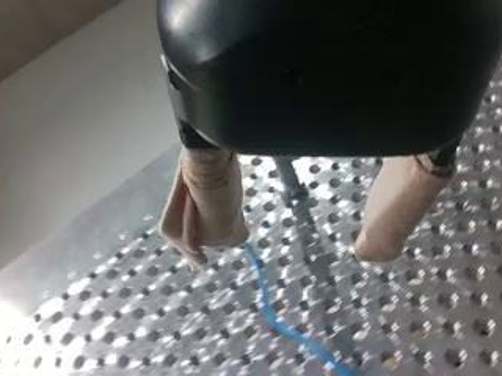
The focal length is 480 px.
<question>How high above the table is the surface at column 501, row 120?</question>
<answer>approx. 0.0 centimeters</answer>
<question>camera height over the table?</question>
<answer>approx. 22.3 centimeters</answer>
